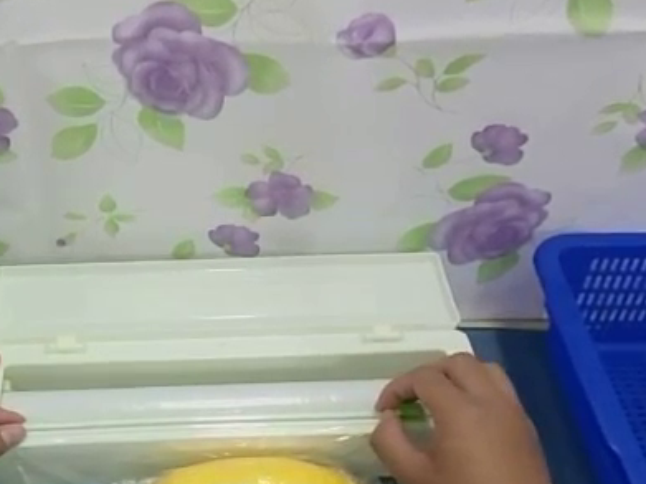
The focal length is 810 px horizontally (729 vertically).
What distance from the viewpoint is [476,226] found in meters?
0.64

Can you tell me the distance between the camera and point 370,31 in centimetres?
50.3

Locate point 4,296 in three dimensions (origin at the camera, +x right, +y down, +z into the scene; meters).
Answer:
(-0.223, 0.041, 0.545)

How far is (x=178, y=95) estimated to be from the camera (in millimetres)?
522

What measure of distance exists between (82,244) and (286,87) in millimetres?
199

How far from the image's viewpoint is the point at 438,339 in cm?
59.0

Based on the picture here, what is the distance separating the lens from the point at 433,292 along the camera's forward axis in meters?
0.60

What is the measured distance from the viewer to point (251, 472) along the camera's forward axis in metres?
0.49

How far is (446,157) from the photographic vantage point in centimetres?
59.2

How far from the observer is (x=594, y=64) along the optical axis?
553mm

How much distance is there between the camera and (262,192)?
588mm

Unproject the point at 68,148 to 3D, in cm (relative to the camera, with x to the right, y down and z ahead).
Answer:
(-16.9, -7.0, 53.1)

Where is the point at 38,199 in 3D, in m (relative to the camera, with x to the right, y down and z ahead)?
(-0.201, -0.036, 0.559)
